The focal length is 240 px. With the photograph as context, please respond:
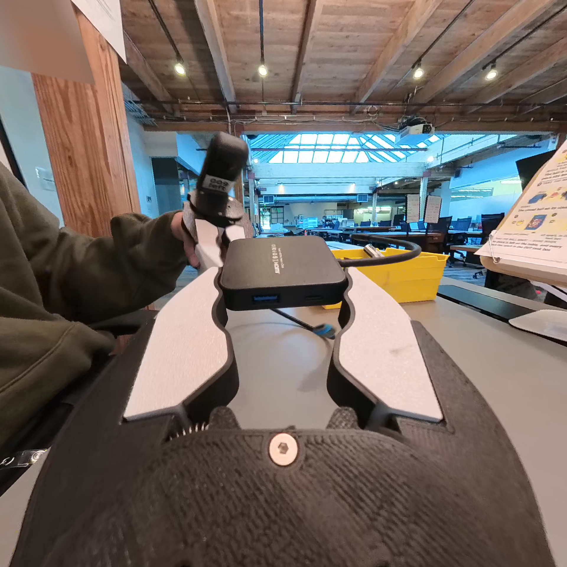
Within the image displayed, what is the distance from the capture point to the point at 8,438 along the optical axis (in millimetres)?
198

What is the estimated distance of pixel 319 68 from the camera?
3927 mm

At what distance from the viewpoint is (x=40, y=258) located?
0.38 meters

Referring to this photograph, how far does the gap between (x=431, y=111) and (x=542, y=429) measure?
6668 millimetres

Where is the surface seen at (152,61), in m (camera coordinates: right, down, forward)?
(-2.019, -3.419, 3.660)

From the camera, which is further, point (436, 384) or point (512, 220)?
point (512, 220)

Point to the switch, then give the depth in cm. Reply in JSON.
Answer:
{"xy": [282, 271], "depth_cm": 12.0}

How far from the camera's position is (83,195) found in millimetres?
771

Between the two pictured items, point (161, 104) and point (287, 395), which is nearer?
point (287, 395)

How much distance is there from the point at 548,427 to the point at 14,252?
1.843ft

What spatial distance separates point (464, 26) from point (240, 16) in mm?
2960

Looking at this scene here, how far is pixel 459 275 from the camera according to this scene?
417.1 centimetres

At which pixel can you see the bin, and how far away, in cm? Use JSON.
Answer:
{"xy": [395, 276], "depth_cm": 49.4}

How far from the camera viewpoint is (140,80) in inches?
157.54

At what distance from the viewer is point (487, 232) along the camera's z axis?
3.74 meters

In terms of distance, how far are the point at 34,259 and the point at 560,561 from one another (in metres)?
0.62

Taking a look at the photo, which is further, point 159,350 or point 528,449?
point 528,449

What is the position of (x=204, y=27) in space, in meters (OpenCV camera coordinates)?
(-0.927, -2.989, 2.782)

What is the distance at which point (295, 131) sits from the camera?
16.304 ft
